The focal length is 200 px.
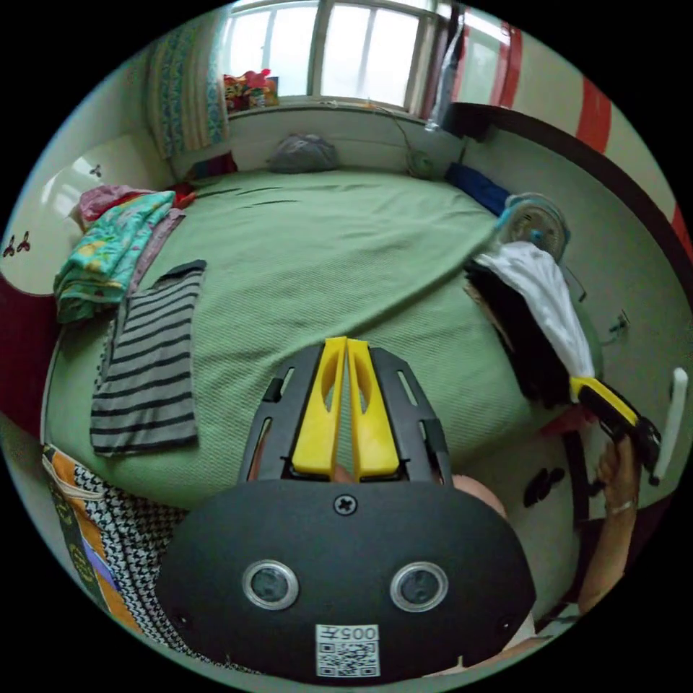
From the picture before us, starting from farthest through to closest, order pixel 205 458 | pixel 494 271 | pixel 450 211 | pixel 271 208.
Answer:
pixel 450 211
pixel 271 208
pixel 494 271
pixel 205 458

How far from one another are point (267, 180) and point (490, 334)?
131.1 cm

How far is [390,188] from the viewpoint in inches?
35.66

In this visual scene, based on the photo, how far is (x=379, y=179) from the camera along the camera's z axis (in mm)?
988

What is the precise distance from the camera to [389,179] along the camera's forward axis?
100.8 centimetres

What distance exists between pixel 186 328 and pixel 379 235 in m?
0.59

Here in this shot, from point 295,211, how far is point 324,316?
532 millimetres

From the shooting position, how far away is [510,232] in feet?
1.89

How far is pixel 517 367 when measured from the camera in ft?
1.24

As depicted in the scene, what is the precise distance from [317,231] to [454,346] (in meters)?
0.51

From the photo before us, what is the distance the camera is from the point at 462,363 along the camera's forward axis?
0.38m

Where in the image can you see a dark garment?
(520, 340)

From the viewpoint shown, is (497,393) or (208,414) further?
(497,393)

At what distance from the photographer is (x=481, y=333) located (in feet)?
1.41

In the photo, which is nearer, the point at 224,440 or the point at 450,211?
the point at 224,440

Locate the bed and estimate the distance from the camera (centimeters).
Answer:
[317, 253], 50.5 centimeters

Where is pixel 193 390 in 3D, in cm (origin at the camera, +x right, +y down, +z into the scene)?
(-28.4, 7.1, 30.2)

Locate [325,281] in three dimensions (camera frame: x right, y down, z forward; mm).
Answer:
(-58, -159, 452)

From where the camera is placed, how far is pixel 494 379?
37.0 cm
